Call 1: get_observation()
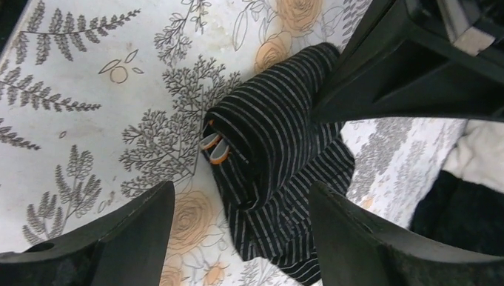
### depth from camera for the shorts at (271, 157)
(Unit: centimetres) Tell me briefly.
The camera is 16.4cm from the shorts at (271, 157).

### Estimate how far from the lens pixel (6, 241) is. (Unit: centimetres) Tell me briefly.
It's roughly 12.5cm from the lens.

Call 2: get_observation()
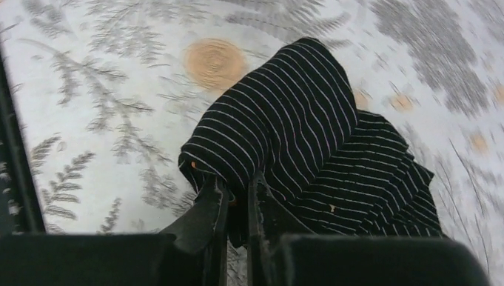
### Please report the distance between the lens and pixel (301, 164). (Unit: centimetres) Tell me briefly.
About 16.1cm from the camera.

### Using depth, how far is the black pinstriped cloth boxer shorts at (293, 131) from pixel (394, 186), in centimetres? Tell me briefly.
6.6cm

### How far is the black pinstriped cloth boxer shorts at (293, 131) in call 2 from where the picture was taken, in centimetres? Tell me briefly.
Approximately 15.7cm.

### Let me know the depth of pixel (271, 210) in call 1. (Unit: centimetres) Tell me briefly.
Maybe 20.2cm.

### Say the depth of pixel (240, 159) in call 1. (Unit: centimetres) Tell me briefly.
Roughly 16.8cm from the viewpoint.

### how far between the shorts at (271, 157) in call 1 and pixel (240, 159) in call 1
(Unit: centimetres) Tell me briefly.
They're about 1.7cm apart.

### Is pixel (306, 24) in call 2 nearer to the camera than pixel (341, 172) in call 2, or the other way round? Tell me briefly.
The nearer one is pixel (341, 172) in call 2.

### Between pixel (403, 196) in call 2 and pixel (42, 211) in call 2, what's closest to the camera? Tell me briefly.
Pixel (42, 211) in call 2 sits closer.

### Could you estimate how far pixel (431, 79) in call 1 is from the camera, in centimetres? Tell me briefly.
Depth: 14.0cm.

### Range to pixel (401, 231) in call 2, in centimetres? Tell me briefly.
That's 17.4cm.

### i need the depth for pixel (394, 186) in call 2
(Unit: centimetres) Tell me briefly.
17.5cm.

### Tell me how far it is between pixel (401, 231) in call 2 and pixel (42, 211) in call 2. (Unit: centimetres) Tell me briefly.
18.2cm

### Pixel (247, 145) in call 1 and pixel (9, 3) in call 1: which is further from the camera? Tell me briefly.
Pixel (247, 145) in call 1 is deeper.

